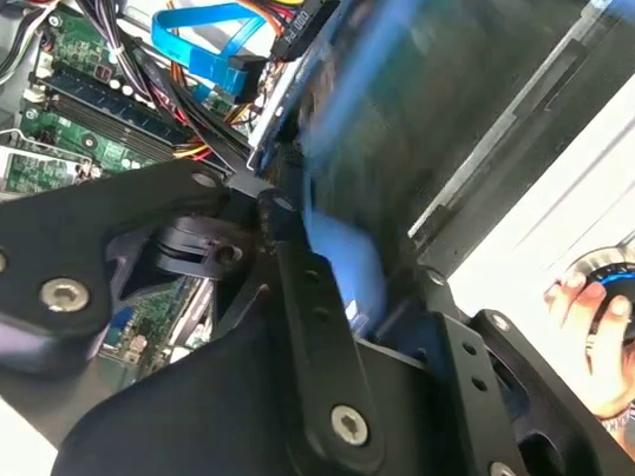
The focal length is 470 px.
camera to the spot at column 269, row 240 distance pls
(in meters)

About 0.101 meters from the camera.

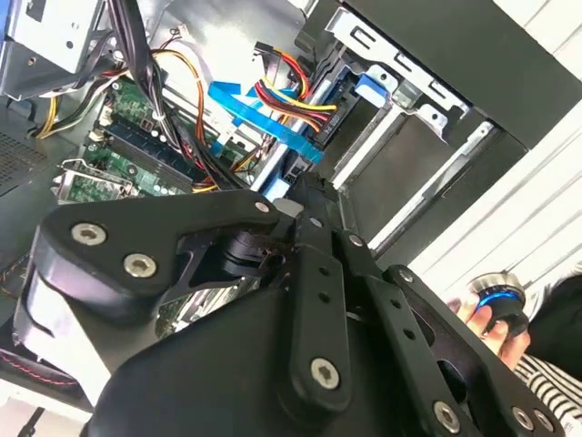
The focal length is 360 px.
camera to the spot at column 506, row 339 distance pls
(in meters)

About 0.431 meters from the camera.

